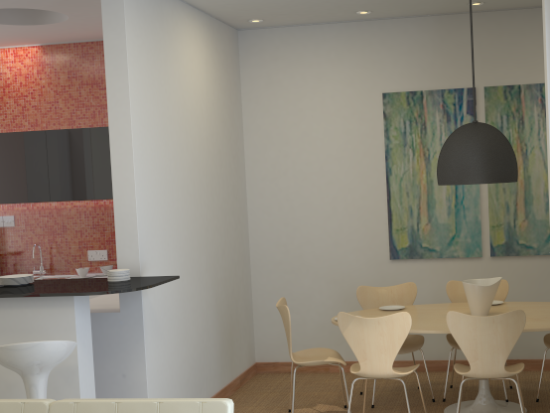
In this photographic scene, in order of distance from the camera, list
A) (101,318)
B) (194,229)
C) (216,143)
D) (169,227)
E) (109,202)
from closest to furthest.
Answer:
1. (101,318)
2. (169,227)
3. (194,229)
4. (216,143)
5. (109,202)

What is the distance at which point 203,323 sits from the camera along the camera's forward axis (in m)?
6.94

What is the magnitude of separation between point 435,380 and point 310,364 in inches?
64.9

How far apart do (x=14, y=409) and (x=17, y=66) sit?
5.59 m

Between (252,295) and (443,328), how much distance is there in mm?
2653

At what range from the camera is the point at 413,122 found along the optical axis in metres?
7.78

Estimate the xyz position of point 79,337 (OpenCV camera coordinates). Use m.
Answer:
(-1.15, 0.77, 5.32)

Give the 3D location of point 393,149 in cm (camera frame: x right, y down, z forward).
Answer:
(106, -51, 784)

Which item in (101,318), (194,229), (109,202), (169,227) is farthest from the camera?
(109,202)

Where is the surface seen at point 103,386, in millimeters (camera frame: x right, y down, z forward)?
(-1129, 1197, 5949)

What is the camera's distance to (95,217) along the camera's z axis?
339 inches

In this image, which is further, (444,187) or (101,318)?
(444,187)

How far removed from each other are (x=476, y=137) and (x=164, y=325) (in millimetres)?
2556

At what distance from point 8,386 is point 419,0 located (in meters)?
4.23

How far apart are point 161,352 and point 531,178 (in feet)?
11.7

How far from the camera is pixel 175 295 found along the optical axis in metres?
6.41

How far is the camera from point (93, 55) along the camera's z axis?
8552mm

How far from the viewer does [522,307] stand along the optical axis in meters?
6.66

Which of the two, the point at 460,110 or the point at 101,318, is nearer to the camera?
the point at 101,318

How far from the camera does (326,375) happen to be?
7972mm

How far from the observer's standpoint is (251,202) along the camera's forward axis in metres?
8.22

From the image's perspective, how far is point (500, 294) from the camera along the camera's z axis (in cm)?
703
